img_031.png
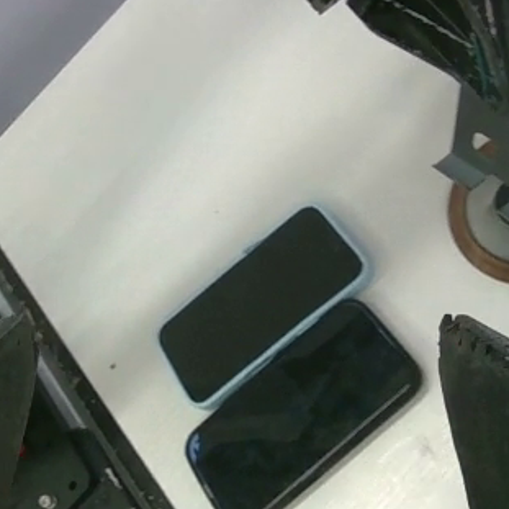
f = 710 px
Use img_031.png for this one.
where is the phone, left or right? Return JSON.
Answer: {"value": "right"}
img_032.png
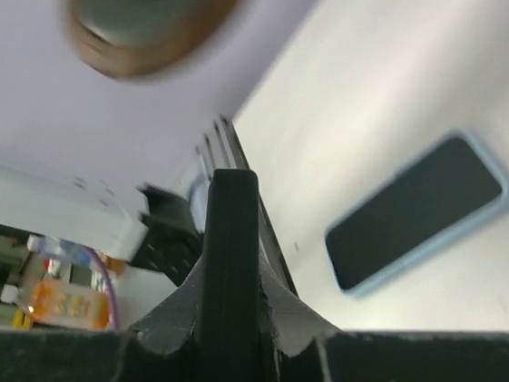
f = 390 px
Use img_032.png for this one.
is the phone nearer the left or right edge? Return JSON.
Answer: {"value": "right"}
